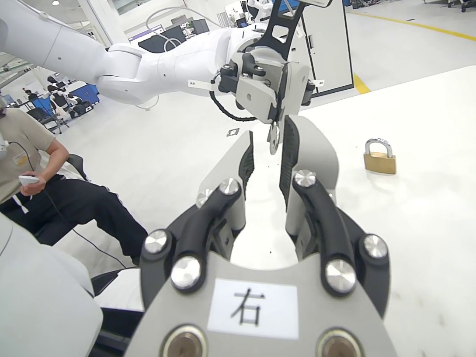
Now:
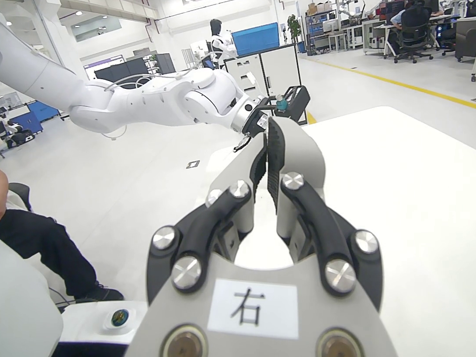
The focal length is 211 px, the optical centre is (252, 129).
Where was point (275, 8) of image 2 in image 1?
out of view
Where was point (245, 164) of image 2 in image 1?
moved
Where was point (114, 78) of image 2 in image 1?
[156, 48]
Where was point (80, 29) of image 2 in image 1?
[120, 2]
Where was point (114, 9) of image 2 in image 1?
out of view
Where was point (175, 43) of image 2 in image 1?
[210, 7]
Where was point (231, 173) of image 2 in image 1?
moved
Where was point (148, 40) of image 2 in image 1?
[184, 7]
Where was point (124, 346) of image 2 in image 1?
hidden
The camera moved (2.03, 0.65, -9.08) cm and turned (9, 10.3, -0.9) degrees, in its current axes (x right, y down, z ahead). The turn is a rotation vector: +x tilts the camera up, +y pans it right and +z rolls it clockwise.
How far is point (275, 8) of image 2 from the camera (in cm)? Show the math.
Same point in image 1: out of view, so can't triangulate
Depth: about 666.9 cm
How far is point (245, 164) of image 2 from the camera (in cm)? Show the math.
Same point in image 1: it moved, so can't triangulate
Depth: about 11.5 cm
